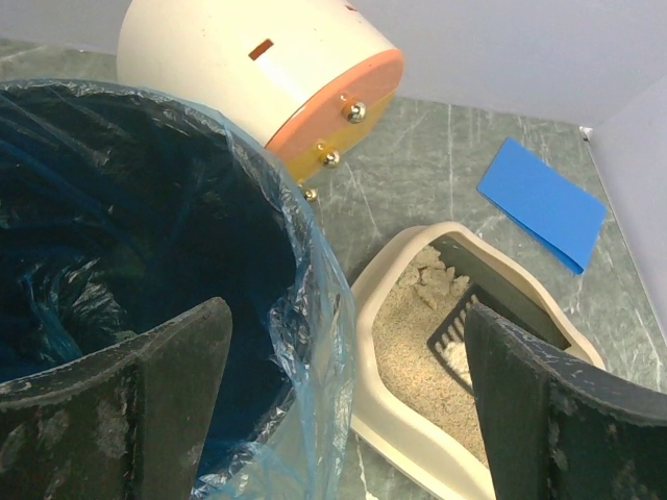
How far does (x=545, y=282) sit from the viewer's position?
698 mm

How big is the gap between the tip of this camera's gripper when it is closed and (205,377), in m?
0.05

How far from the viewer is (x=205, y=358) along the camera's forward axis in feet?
0.42

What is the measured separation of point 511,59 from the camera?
70.5 centimetres

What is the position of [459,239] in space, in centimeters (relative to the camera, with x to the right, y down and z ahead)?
(15.5, -1.3, 54.4)

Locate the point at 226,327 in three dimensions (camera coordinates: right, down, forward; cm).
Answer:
(-3.4, 2.5, 14.6)

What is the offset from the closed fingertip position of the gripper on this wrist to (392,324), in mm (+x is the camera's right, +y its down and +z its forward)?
(70, 75, 411)

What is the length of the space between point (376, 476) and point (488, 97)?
64.3 cm

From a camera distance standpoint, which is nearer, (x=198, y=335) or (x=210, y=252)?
(x=198, y=335)

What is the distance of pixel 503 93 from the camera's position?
2.561ft

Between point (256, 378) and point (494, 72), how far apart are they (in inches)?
26.32

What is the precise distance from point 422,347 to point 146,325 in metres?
0.32

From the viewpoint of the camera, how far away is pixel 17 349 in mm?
352

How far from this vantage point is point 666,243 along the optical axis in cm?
79.0

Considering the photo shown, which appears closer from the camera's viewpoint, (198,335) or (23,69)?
(198,335)

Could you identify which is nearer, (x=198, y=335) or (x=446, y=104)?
(x=198, y=335)

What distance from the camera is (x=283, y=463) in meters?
0.22

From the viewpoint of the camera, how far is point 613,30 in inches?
26.40

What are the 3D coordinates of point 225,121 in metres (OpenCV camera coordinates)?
(-0.066, -0.080, 0.283)

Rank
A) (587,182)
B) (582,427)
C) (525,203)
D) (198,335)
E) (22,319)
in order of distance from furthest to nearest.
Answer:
1. (587,182)
2. (525,203)
3. (22,319)
4. (198,335)
5. (582,427)

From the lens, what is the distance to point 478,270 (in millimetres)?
577

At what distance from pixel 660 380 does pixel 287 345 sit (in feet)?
2.46

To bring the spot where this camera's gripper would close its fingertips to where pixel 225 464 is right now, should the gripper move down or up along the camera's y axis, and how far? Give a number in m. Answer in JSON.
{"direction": "down", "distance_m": 0.081}

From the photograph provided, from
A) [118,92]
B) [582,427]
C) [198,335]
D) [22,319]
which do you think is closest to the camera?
[582,427]

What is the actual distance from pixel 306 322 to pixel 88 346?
0.988ft

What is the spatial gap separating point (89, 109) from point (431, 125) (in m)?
0.58

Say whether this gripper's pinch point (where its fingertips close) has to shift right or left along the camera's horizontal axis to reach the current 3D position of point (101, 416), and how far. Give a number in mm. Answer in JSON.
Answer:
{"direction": "left", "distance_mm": 44}
